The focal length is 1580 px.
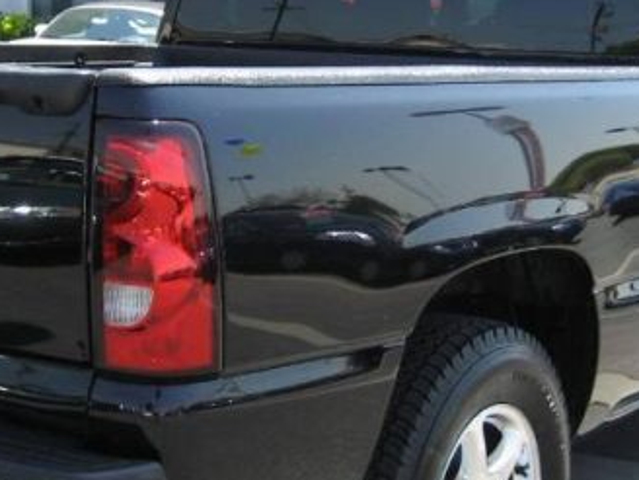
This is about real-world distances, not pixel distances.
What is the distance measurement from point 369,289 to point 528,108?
0.73m

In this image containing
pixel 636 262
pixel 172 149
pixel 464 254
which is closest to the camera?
pixel 172 149

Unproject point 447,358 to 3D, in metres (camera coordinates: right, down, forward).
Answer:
(0.28, 0.26, 3.54)

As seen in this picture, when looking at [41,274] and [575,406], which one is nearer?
[41,274]

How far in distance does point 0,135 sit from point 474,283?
51.1 inches

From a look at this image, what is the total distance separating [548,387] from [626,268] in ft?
1.53

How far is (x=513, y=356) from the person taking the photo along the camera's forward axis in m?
3.70

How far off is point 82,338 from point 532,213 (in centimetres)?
124

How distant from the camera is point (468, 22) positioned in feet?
15.8

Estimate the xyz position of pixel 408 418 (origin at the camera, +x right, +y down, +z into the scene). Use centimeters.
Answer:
(19, 38, 343)

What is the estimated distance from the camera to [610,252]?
13.3 ft

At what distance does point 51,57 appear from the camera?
5627mm

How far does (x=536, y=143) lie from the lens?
3.74 m

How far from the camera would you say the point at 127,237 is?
2.87 m

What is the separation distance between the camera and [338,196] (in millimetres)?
3175

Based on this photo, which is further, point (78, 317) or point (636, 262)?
point (636, 262)

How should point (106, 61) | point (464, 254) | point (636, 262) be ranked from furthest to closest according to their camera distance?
point (106, 61) → point (636, 262) → point (464, 254)

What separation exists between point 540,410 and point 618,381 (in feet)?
1.53

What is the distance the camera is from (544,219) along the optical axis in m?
3.76

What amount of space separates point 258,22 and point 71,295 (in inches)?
93.4

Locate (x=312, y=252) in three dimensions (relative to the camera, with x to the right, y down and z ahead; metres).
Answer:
(-0.01, 0.02, 3.12)

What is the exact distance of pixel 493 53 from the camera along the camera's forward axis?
4.75m

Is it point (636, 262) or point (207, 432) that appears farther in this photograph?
point (636, 262)
